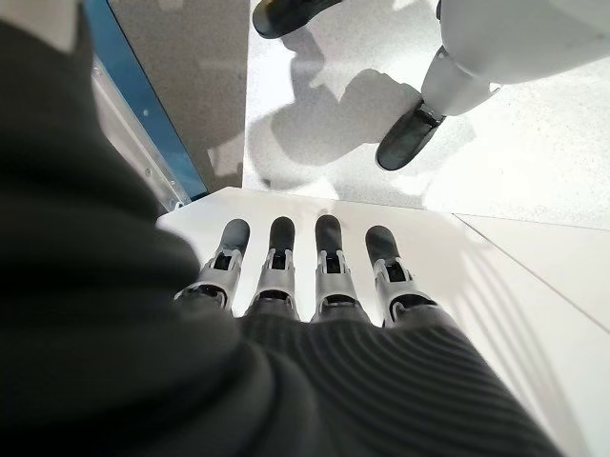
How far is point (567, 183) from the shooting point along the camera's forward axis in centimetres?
48.9

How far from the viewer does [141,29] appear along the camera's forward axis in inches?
23.20

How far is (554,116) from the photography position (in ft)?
1.54

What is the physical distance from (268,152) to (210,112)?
148 millimetres

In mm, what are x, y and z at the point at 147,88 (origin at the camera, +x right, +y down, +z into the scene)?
(-144, -153, 310)

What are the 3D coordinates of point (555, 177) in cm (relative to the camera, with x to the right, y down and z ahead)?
(47.7, -9.0, 49.1)

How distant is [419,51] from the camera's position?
490mm

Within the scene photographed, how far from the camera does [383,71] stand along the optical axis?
20.16 inches

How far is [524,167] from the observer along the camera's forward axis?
1.638ft

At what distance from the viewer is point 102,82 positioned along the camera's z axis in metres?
0.27

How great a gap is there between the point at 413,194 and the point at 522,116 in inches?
8.29

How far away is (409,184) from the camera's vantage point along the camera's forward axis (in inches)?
21.73

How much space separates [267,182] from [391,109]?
10.81 inches

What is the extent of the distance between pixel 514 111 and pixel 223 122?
1.738ft

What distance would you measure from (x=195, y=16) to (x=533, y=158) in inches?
26.35

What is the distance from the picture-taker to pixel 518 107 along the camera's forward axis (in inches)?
18.89

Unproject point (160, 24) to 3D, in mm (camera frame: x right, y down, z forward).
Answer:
(-241, -414, 576)

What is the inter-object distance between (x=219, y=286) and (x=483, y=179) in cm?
58.4
